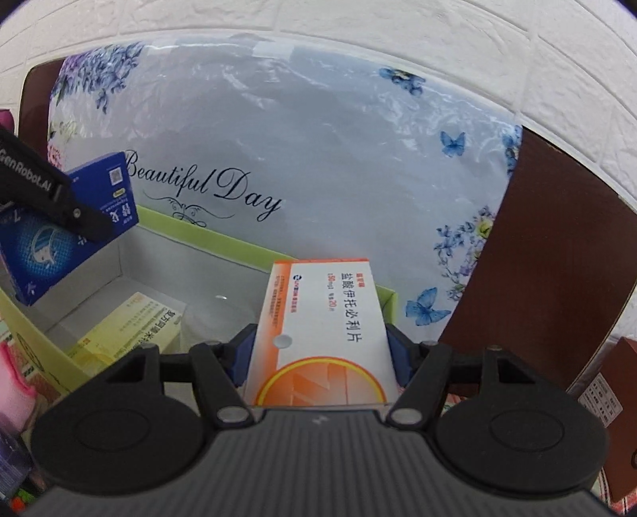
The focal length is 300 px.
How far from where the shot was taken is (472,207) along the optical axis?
18.8 centimetres

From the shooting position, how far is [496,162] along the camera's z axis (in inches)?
6.74

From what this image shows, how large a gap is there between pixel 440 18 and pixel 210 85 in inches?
7.22

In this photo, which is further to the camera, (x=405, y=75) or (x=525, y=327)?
(x=525, y=327)

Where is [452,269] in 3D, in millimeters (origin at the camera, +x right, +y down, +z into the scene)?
(100, 8, 208)

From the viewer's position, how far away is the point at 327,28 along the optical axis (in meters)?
0.174

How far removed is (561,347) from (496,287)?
0.402 ft

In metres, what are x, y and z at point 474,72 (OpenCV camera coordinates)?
(0.116, -0.139, 0.167)

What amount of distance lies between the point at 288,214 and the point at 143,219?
143 millimetres

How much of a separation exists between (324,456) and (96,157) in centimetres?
32.3

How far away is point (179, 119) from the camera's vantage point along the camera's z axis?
0.655 ft

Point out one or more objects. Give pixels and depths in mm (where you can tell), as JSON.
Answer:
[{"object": "yellow-green medicine box", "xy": [131, 330], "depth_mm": 192}, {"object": "brown headboard", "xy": [557, 247], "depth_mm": 182}, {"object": "brown box", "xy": [613, 397]}, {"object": "white brick wall", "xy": [358, 24], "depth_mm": 169}]

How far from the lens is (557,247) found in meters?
0.183

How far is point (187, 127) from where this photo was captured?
0.659ft

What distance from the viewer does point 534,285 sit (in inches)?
7.83

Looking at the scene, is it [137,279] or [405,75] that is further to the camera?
[137,279]

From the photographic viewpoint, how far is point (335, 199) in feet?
0.671
